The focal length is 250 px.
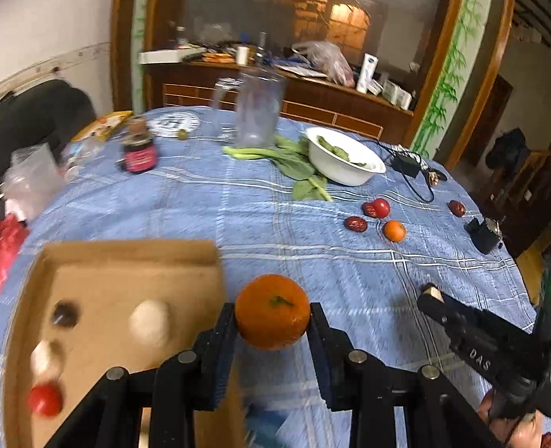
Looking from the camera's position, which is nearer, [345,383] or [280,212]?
[345,383]

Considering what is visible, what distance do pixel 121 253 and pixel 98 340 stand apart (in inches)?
3.48

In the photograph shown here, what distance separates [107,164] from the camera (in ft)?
1.093

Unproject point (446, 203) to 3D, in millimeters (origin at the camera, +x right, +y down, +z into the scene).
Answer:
(398, -57, 473)

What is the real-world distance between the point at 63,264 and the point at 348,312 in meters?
0.317

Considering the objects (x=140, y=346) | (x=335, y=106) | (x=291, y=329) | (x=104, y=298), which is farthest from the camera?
(x=335, y=106)

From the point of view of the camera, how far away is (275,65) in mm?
858

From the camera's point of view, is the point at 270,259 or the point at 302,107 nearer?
the point at 270,259

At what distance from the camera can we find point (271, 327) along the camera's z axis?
9.6 centimetres

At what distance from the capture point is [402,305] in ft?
0.824

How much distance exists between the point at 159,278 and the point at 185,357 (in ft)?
0.559

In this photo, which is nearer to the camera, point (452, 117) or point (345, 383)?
point (345, 383)

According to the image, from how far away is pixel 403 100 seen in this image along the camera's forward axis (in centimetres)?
77.3

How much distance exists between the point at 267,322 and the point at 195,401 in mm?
45

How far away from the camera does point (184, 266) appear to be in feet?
0.757

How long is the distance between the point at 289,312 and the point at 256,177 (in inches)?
11.81

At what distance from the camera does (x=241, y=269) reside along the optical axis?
250mm

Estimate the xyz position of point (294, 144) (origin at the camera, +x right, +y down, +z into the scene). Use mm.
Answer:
(35, -147, 440)

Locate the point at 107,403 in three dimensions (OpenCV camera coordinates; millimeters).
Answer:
(-50, 52, 45)

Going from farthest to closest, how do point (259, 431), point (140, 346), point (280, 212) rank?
point (280, 212) → point (140, 346) → point (259, 431)

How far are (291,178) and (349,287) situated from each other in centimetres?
20.5

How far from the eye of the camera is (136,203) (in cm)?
28.3

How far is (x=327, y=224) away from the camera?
32.7 centimetres
